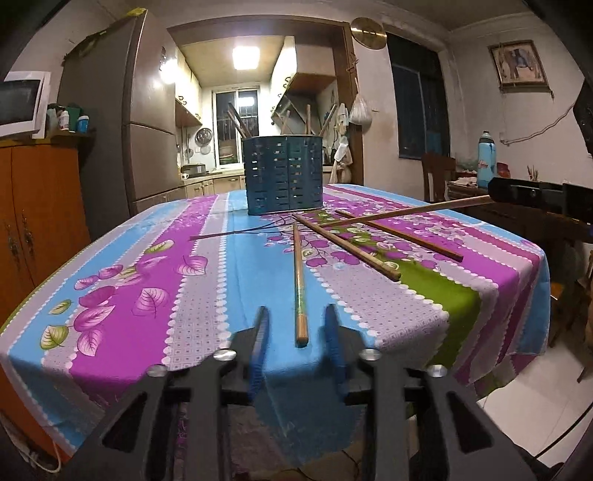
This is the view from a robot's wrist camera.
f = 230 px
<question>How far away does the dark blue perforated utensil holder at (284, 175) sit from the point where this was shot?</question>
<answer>Around 0.384 m</answer>
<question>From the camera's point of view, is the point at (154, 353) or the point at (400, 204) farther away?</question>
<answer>The point at (400, 204)</answer>
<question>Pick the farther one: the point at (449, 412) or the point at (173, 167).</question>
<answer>The point at (173, 167)</answer>
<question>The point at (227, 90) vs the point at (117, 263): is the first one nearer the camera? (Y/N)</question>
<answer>N</answer>
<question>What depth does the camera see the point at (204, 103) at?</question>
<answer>Around 2.916 m</answer>
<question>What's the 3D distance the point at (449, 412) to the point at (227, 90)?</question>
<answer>Around 4.144 m</answer>
